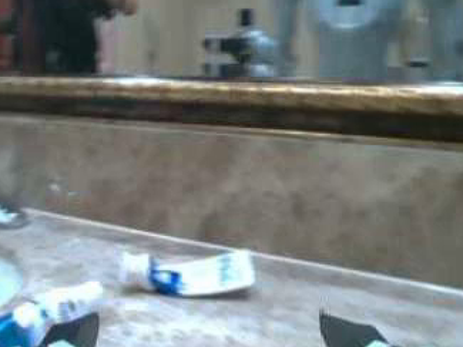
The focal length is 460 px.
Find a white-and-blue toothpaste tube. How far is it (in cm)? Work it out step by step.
Location: (228, 273)
Edge pixels: (121, 276), (254, 272)
Size in the image = sqrt((254 - 121)**2 + (276 - 272)**2) = 133 px
Physical size ~ 15.4 cm
Distance from the camera = focal length * physical size / size in the image = 460 * 15.4 / 133 = 53.3 cm
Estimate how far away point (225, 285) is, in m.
0.533
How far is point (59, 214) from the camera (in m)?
0.793
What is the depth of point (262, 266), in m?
0.603
